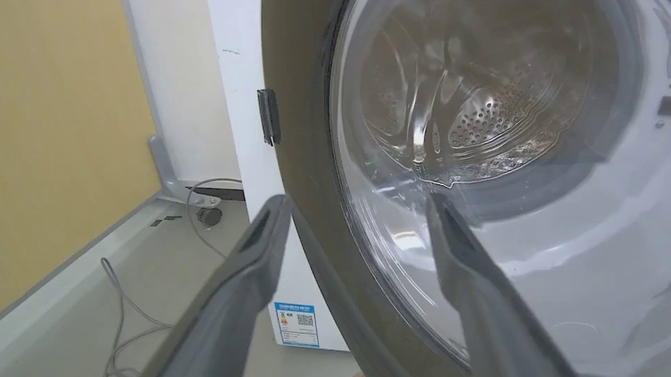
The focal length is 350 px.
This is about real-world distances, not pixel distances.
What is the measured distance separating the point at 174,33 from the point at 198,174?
0.430 m

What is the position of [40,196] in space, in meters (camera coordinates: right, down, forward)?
(-0.636, 0.018, 0.768)

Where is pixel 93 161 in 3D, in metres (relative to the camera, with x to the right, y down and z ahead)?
(-0.598, -0.067, 0.881)

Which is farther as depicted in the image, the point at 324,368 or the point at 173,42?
the point at 173,42

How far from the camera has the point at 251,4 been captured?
36.0 centimetres

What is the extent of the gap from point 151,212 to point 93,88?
414 mm

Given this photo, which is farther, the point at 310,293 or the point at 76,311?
the point at 76,311

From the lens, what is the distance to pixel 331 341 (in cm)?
61.2

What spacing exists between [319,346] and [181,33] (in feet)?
2.812

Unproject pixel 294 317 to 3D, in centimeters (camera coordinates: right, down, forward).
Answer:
(-7.0, 22.0, 59.4)

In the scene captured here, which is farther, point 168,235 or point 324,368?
point 168,235

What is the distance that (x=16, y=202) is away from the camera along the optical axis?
2.369 feet

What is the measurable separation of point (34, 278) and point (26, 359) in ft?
0.538

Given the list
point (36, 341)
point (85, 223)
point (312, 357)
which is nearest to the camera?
point (312, 357)

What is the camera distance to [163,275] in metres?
0.896

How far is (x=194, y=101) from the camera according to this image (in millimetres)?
1032

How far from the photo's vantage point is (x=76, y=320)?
31.10 inches

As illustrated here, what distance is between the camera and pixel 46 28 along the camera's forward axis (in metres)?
0.734

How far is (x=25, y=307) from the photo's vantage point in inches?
30.37

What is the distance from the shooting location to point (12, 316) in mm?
748

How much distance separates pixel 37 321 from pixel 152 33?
2.479 ft

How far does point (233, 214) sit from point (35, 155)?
500mm

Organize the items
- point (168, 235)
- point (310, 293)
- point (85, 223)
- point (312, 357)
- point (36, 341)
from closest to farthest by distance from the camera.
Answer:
point (310, 293) → point (312, 357) → point (36, 341) → point (85, 223) → point (168, 235)
